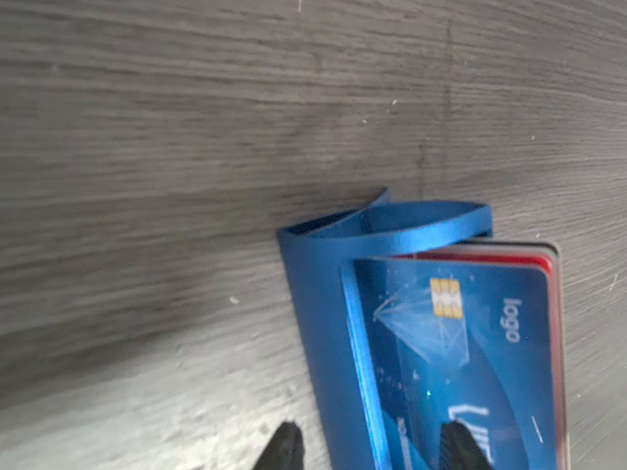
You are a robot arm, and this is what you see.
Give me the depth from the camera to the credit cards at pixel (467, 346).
10.9 cm.
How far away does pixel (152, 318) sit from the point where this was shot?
11.4 cm.
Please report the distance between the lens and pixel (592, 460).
27.3 cm.
